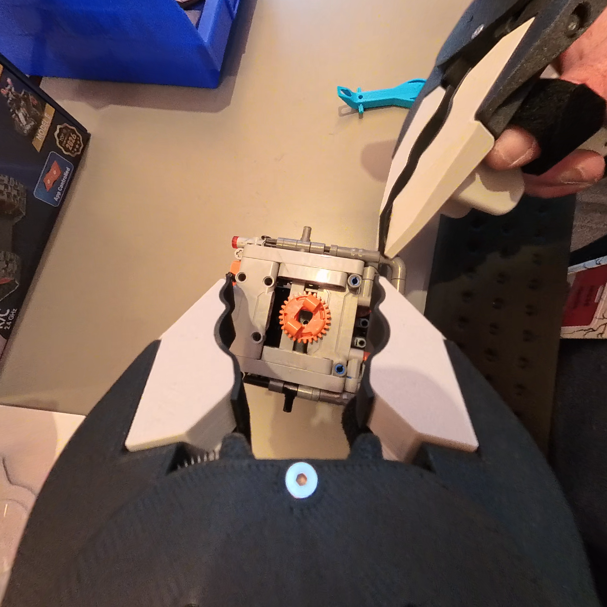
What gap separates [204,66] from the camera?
0.261m

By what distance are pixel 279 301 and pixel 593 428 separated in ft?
0.732

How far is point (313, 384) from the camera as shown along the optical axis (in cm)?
13.7

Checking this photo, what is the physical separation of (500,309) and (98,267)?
39.5 cm

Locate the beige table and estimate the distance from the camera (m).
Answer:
(197, 197), 0.276 m

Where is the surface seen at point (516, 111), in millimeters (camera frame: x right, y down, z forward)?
(94, -85, 112)

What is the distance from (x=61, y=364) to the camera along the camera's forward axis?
0.270m

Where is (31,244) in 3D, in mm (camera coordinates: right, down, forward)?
(-294, -63, 275)

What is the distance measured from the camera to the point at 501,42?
0.110 metres

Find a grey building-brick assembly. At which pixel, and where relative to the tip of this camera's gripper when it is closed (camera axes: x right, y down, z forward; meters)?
(315, 269), offset (0.006, -0.003, -0.010)

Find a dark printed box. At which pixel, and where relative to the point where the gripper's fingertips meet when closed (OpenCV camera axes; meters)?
(29,164), offset (-0.273, -0.123, 0.102)

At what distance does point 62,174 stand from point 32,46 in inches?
5.49

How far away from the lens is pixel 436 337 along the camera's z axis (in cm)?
8.9

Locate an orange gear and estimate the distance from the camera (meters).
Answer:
(305, 317), 0.149 meters

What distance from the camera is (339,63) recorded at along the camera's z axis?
0.275 metres

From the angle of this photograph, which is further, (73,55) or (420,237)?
(73,55)

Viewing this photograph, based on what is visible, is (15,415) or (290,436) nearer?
(290,436)

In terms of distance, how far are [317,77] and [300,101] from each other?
32 mm

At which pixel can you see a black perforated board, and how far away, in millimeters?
(492,312), 208 millimeters

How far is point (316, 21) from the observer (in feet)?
0.935

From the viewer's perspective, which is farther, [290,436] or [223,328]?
[290,436]

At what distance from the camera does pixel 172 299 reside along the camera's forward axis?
265 millimetres

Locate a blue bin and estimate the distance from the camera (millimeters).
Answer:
(115, 36), 245 millimeters
